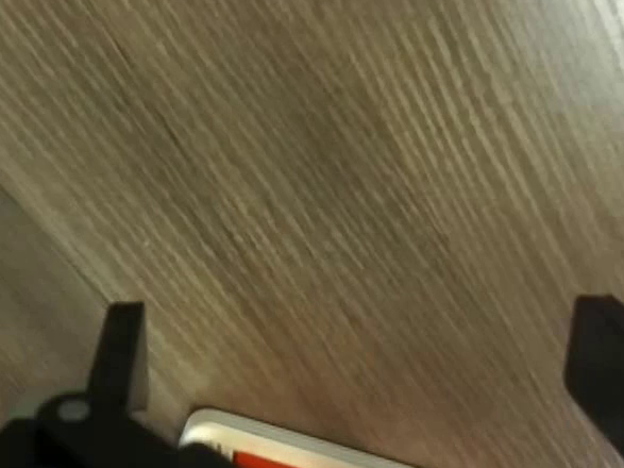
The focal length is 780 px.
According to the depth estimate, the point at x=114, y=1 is 21 cm from the camera.
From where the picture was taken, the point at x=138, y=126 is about 23 cm away.
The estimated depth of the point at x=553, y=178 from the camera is 24 cm.
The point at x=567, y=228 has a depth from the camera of 25 cm.
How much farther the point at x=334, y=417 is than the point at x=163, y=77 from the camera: 5 cm.
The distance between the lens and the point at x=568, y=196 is 24 cm.
